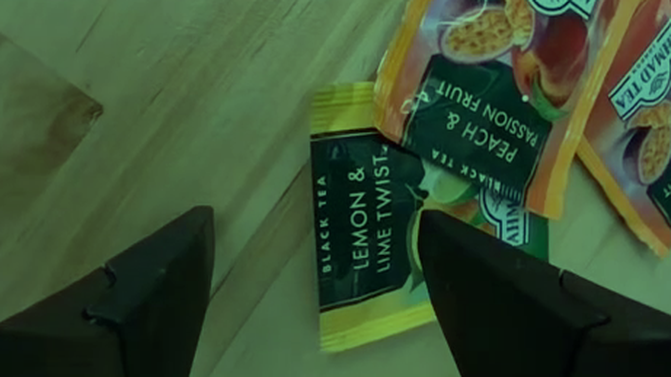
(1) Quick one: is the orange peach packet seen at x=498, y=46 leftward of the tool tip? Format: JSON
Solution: {"result": false}
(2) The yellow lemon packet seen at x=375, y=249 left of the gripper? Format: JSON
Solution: {"result": false}
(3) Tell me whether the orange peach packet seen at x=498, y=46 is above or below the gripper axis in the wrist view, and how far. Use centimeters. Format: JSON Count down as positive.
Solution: {"down_cm": -4.0}
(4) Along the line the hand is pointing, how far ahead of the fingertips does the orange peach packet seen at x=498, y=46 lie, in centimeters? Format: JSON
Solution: {"result_cm": 2.1}
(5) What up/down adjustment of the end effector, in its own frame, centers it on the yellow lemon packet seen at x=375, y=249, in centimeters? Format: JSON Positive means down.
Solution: {"down_cm": 0.6}
